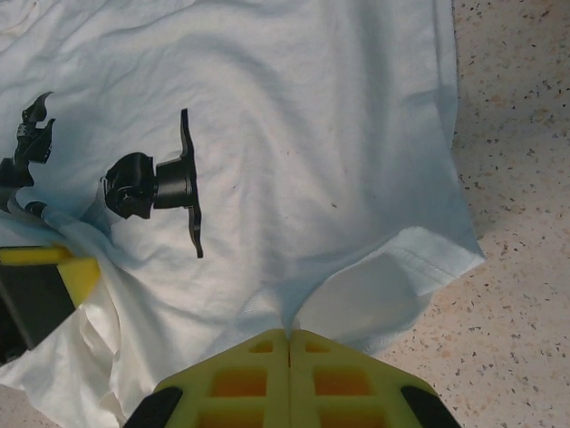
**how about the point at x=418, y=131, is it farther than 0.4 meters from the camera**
no

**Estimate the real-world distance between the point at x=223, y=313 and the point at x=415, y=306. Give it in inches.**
about 5.2 inches

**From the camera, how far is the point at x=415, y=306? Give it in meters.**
about 0.179 meters

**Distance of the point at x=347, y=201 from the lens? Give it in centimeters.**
about 21.5 centimeters

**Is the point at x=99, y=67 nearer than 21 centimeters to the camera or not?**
no

